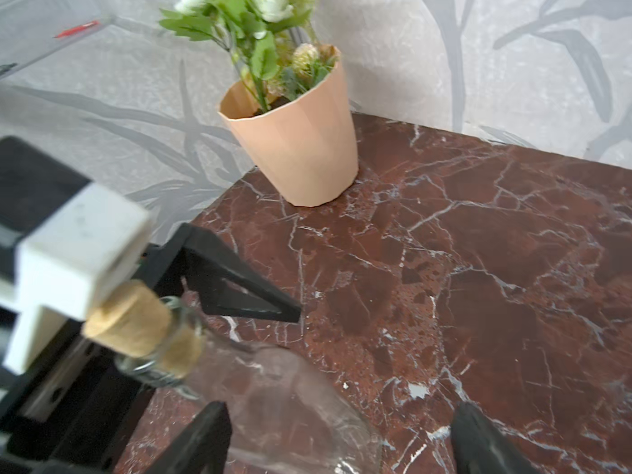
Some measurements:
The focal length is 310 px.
Input: What is the distance between the camera and pixel (574, 85)? Roughly is fine. Tell me briefly.
Output: Somewhere near 37 cm.
Input: how far away is pixel (105, 124) from the camera in this shot
Roughly is fine. Answer in a sentence.
Output: I'd estimate 59 cm.
Input: I'd like to know which is nearer the camera: pixel (20, 342) or pixel (135, 125). Answer in a sentence.
Output: Pixel (20, 342) is nearer.
Input: What's the range from the camera to pixel (591, 259)? Roughly is fine. Answer in a sentence.
Output: It's 32 cm away.
Input: Find the depth of pixel (461, 243). Roughly is fine. Tell me briefly.
Output: Estimated at 39 cm.
Input: Please tell me the depth of pixel (625, 182) as seen from the camera. Roughly is fine. Answer in a sentence.
Output: I'd say 35 cm.
Input: distance pixel (135, 125) and pixel (574, 85)
Roughly is fine. Tell me briefly.
Output: About 72 cm apart.
